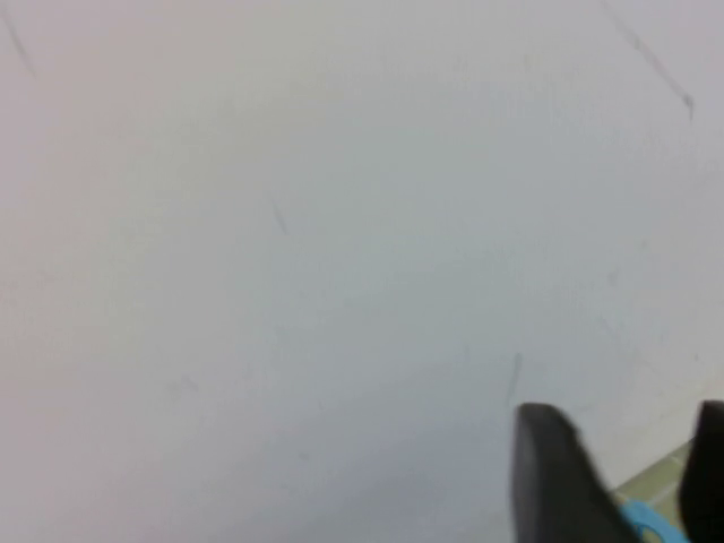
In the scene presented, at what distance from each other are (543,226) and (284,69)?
145 mm

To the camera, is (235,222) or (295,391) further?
(295,391)

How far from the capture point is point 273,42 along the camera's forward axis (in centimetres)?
21.9

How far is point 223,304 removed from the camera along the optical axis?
0.254 meters

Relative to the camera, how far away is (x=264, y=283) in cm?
25.8

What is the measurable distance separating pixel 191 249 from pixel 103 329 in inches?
1.60

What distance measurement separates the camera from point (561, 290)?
13.27 inches

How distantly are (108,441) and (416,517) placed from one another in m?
0.173

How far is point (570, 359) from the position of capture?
36.4 centimetres

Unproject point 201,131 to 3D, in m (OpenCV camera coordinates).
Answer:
(-0.052, -0.047, 0.221)

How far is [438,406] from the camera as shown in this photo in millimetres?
332

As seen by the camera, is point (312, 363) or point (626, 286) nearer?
point (312, 363)

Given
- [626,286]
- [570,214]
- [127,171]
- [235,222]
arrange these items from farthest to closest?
1. [626,286]
2. [570,214]
3. [235,222]
4. [127,171]

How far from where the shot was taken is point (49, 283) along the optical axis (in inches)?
8.76

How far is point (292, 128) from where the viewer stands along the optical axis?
0.770ft

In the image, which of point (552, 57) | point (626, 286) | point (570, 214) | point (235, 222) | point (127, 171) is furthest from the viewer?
point (626, 286)

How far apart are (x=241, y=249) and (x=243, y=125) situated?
0.045 meters

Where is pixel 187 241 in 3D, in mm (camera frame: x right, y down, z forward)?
(-61, -13, 236)

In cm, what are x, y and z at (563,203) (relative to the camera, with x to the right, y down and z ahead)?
(9.0, -3.4, 31.1)

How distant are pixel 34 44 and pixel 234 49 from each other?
0.056 metres

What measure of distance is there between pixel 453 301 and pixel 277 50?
5.39 inches

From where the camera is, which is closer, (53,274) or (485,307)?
(53,274)

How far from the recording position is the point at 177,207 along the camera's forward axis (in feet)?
0.753
